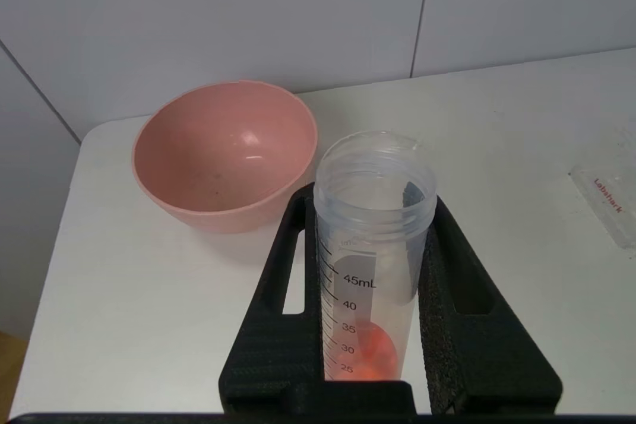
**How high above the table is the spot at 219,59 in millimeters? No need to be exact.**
It's 61 millimeters up.

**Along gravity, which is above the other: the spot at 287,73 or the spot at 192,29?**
The spot at 192,29 is higher.

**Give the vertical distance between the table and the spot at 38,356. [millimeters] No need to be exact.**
It's 0 millimeters up.

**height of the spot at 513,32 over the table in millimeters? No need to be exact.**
Its height is 40 millimeters.

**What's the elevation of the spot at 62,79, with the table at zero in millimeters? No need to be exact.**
Its height is 71 millimeters.

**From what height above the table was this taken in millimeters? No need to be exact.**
The camera is at 303 millimeters.

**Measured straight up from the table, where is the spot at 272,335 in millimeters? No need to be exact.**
Its height is 228 millimeters.

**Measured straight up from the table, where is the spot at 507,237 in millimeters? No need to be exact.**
Its height is 0 millimeters.

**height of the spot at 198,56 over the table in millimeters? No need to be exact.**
Its height is 69 millimeters.

